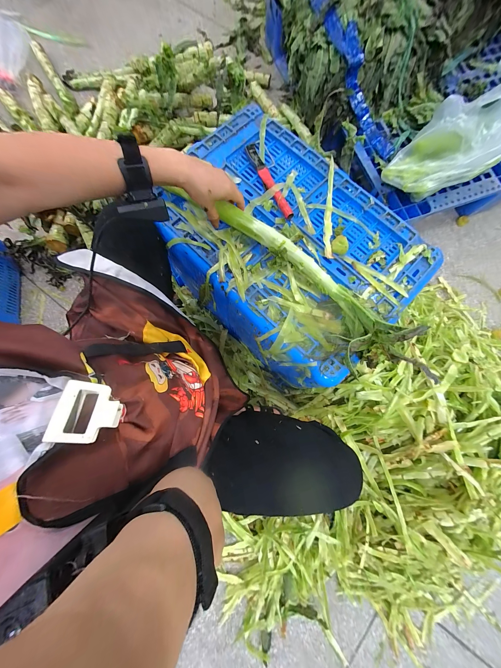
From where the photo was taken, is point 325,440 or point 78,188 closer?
point 78,188

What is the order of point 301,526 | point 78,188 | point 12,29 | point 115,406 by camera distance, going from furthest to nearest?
1. point 12,29
2. point 301,526
3. point 78,188
4. point 115,406

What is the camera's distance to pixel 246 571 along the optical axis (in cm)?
63.1

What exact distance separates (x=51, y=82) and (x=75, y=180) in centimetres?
142.3

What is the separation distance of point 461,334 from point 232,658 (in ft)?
3.901

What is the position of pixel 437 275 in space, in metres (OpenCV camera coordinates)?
(0.731, -0.231, 0.837)

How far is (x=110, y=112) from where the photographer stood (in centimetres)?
81.7

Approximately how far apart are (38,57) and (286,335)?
1.851 metres

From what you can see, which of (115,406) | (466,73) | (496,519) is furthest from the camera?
(466,73)

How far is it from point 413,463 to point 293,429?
1.207ft

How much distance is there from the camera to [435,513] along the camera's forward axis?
19.02 inches

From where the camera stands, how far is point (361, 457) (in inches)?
22.57

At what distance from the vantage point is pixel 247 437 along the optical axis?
0.394 meters

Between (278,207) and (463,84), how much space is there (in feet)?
3.574

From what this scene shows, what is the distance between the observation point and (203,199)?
349 millimetres

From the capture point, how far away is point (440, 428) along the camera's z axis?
49.2cm

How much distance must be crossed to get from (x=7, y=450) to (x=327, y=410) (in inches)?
24.06

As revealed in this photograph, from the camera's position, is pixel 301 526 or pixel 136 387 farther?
pixel 301 526

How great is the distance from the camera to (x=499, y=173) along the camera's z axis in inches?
29.62

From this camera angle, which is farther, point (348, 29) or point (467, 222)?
point (467, 222)

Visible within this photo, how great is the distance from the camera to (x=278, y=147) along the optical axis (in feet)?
1.659

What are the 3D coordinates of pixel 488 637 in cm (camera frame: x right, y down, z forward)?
(70.9, 90.5, 63.8)

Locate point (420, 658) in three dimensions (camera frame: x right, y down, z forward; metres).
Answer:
(0.485, 0.924, 0.608)
